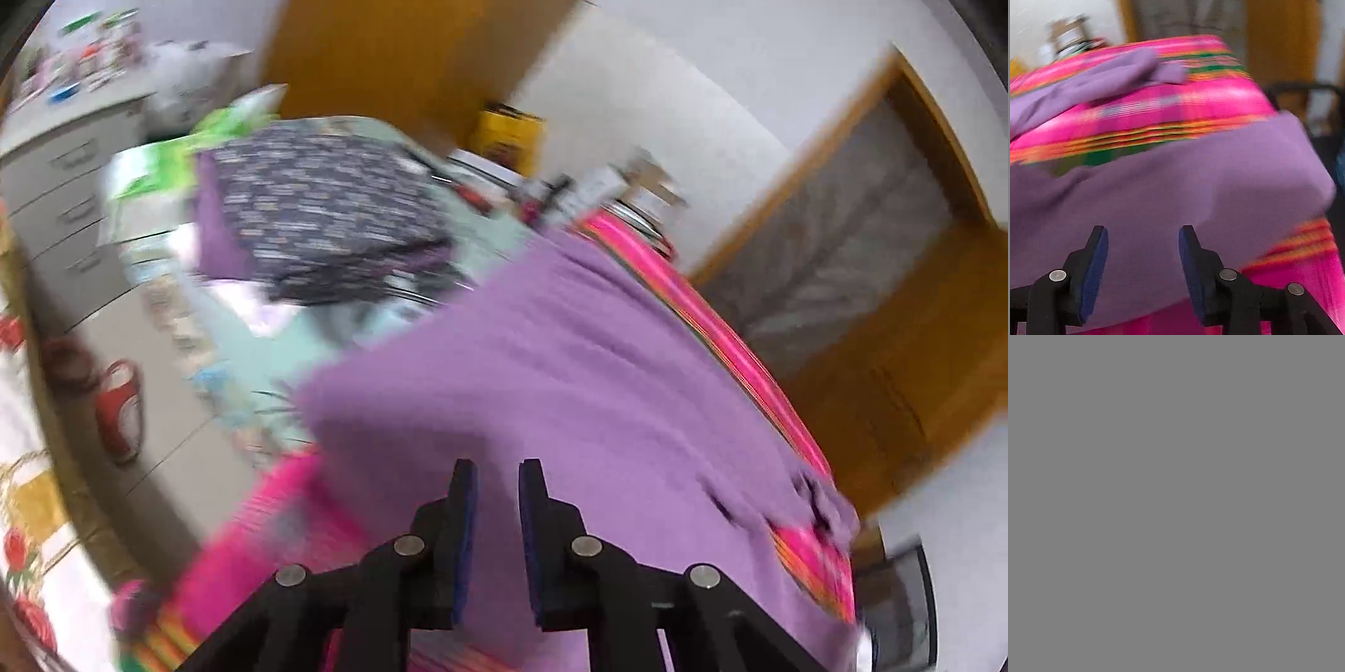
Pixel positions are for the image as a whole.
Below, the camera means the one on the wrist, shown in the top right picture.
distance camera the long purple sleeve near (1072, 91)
28.3 cm or so.
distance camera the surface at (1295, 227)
15.5 cm or so.
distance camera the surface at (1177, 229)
16.2 cm or so.
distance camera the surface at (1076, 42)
110.1 cm or so.
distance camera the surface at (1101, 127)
27.0 cm or so.
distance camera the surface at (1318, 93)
98.4 cm or so.
